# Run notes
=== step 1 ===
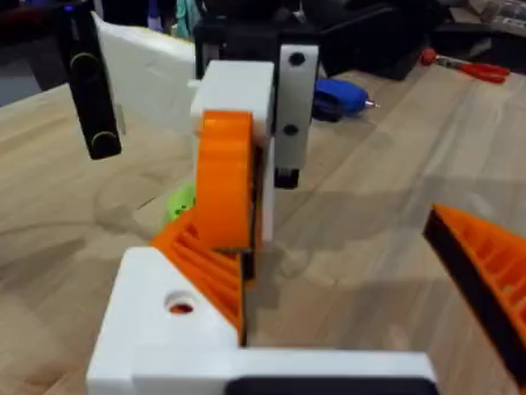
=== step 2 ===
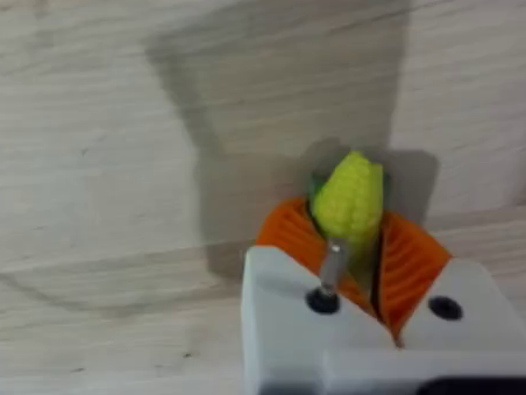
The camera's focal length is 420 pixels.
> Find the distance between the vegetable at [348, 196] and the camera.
The distance from the camera to the vegetable at [348, 196] comes out to 0.173 m.
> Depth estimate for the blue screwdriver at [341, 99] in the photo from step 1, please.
From the lens, the blue screwdriver at [341, 99] in the photo from step 1 is about 0.631 m away.
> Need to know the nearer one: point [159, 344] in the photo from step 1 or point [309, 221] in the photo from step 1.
Of point [159, 344] in the photo from step 1 and point [309, 221] in the photo from step 1, the camera is closer to point [159, 344] in the photo from step 1.
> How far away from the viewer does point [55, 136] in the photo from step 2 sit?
From the lens, point [55, 136] in the photo from step 2 is about 0.177 m away.
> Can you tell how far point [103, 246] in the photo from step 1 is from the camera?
Seen from the camera, point [103, 246] in the photo from step 1 lies at a depth of 0.392 m.
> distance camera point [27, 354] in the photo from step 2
The picture puts point [27, 354] in the photo from step 2 at a depth of 0.236 m.
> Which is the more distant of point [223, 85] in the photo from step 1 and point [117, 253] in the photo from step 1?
Of point [223, 85] in the photo from step 1 and point [117, 253] in the photo from step 1, the more remote from the camera is point [117, 253] in the photo from step 1.
